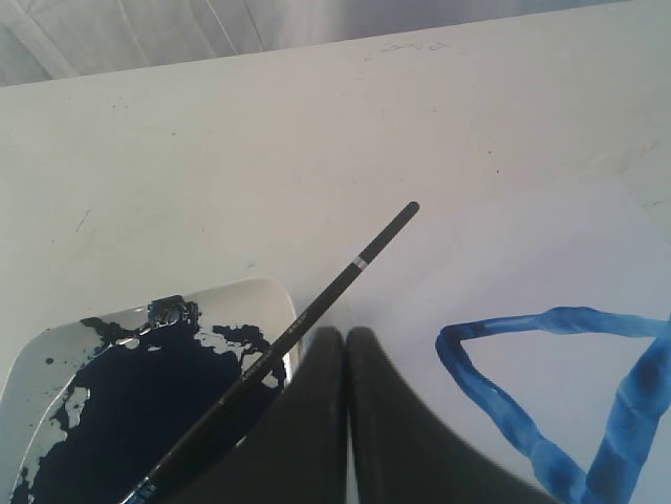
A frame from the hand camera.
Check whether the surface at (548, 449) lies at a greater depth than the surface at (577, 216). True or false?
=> false
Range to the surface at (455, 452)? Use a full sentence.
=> The photo places the surface at (455, 452) at a depth of 6.9 cm.
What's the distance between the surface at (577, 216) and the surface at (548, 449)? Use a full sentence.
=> The estimated distance from the surface at (548, 449) to the surface at (577, 216) is 16.3 cm.
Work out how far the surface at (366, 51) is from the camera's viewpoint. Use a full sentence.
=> The distance between the lens and the surface at (366, 51) is 57.9 cm.
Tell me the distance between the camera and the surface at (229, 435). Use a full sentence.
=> The surface at (229, 435) is at a depth of 34.0 cm.
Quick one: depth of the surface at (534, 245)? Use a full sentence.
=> Looking through the camera, the surface at (534, 245) is about 36.4 cm away.
